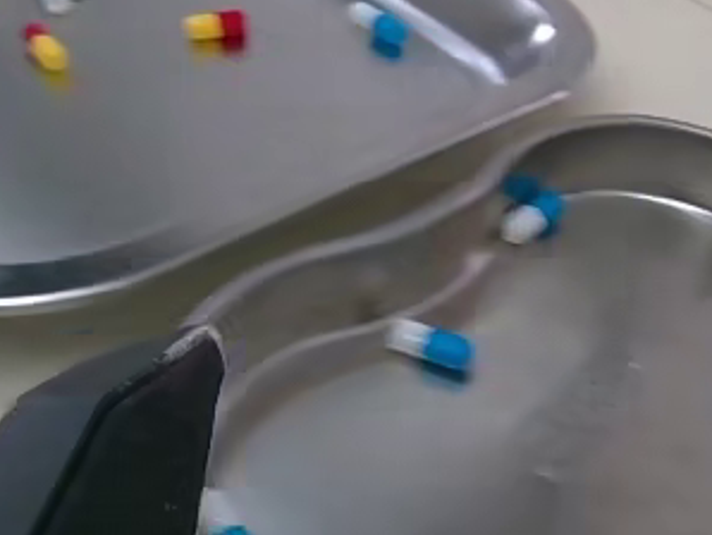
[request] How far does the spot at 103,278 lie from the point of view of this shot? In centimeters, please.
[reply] 19 cm
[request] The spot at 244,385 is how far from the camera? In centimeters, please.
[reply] 19 cm
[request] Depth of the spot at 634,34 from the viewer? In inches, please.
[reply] 12 in
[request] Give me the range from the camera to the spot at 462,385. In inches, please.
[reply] 8 in
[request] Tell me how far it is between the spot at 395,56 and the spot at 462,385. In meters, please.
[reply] 0.14 m
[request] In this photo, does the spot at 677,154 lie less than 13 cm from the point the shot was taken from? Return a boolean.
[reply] false
